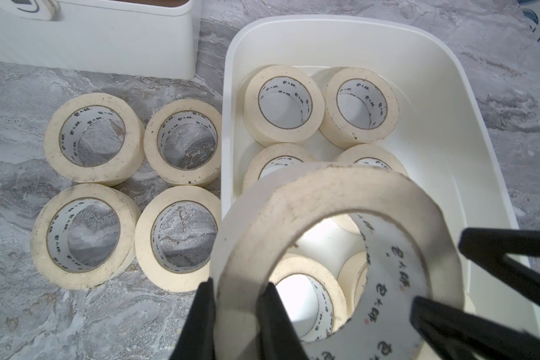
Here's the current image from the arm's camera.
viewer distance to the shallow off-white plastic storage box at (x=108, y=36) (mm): 261
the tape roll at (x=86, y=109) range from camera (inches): 11
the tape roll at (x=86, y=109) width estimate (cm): 12
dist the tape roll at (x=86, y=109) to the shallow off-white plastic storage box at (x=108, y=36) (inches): 4
